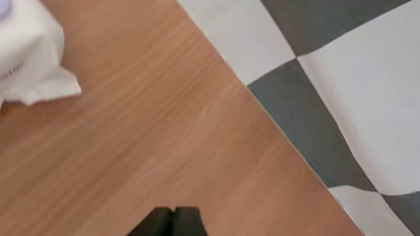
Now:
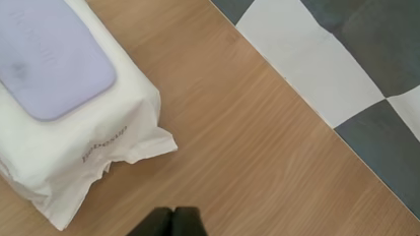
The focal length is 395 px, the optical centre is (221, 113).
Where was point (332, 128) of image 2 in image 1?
[245, 85]
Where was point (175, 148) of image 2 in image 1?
[78, 91]
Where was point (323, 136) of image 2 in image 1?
[235, 92]
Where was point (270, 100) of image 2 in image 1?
[185, 51]
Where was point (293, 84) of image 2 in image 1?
[210, 38]
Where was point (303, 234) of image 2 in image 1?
[208, 185]
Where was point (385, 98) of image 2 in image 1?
[295, 57]
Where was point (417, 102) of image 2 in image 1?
[323, 62]
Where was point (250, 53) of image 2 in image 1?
[168, 1]
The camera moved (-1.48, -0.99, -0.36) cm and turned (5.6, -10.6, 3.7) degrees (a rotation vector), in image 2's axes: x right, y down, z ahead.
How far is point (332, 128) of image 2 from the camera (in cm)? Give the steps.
In image 1: (245, 85)
Lens distortion: small
Without the rotation = (245, 85) rotated by (-5.6, 10.6, -3.7) degrees = (319, 120)
Parallax in x = 319 − 332 = -13 px
Pixels from centre = 319 − 221 = 98 px
Depth = (focal length × move right − pixels from centre × move ahead) / parallax = (395 × (-1.48) − 98 × (-0.36)) / (-13) = (-584.6 − (-35.28)) / (-13) = -549.32 / (-13) = 42.3 cm
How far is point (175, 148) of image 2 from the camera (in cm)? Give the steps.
In image 1: (78, 91)
Lens distortion: small
Without the rotation = (78, 91) rotated by (-5.6, 10.6, -3.7) degrees = (156, 136)
Parallax in x = 156 − 175 = -19 px
Pixels from centre = 156 − 221 = -65 px
Depth = (focal length × move right − pixels from centre × move ahead) / parallax = (395 × (-1.48) − (-65) × (-0.36)) / (-19) = (-584.6 − 23.4) / (-19) = -608 / (-19) = 32.0 cm
